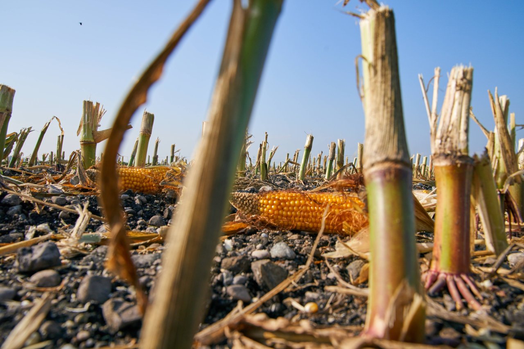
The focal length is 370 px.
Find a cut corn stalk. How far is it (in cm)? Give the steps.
Pixel: (389, 188)
Endpoints: (373, 1), (399, 339)
Size in pixels = sqrt((399 - 373)^2 + (339 - 1)^2) = 339 px
True size: about 18.2 cm
Depth = focal length * true size / size in pixels = 370 * 18.2 / 339 = 19.9 cm
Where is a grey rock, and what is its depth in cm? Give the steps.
Pixel: (38, 257)
Endpoints: (16, 262), (59, 252)
Size in pixels = sqrt((59 - 16)^2 + (262 - 252)^2) = 44 px
True size: about 3.7 cm
Depth = focal length * true size / size in pixels = 370 * 3.7 / 44 = 31.1 cm
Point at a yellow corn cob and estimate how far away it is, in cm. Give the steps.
Pixel: (304, 209)
Endpoints: (231, 202), (366, 216)
Size in pixels = sqrt((366 - 231)^2 + (216 - 202)^2) = 136 px
True size: about 17.7 cm
Depth = focal length * true size / size in pixels = 370 * 17.7 / 136 = 48.2 cm
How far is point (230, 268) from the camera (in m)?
0.328
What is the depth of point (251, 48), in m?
0.144
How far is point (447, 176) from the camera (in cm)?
26.6
